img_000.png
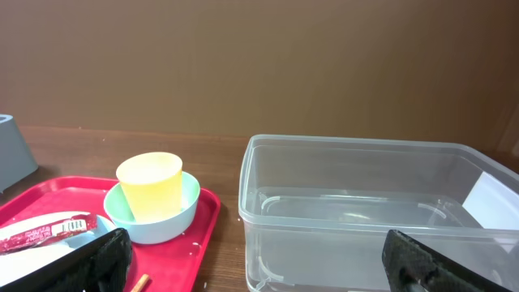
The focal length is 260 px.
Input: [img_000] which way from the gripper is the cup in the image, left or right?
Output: Left.
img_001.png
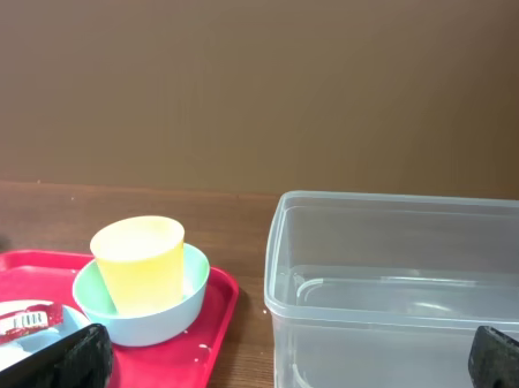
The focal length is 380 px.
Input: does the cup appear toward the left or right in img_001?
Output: Left.
